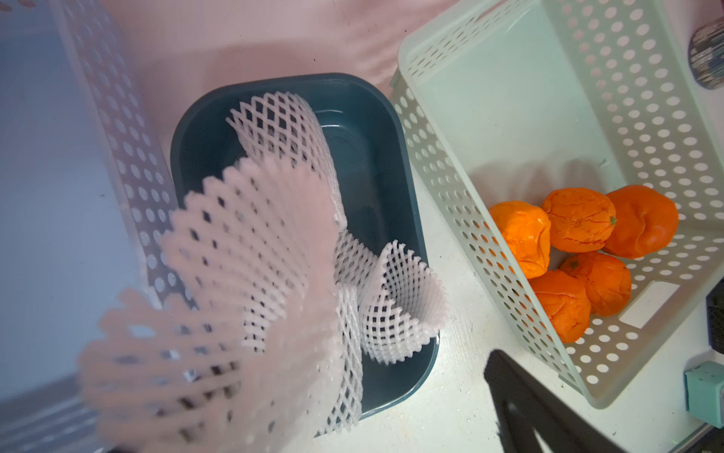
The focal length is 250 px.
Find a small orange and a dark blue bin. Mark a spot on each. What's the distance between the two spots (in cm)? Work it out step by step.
Small orange: at (521, 221), depth ≈ 23.1 cm
Dark blue bin: at (358, 118), depth ≈ 22.8 cm
Difference across the image ≈ 17.2 cm
Depth difference = 23.1 − 22.8 = 0.3 cm
Straight-line distance = √(difference across the image² + depth difference²) = √(17.2² + 0.3²) = 17.2 cm
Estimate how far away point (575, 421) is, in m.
0.062
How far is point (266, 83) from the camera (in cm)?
17.4
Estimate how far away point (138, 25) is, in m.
0.215
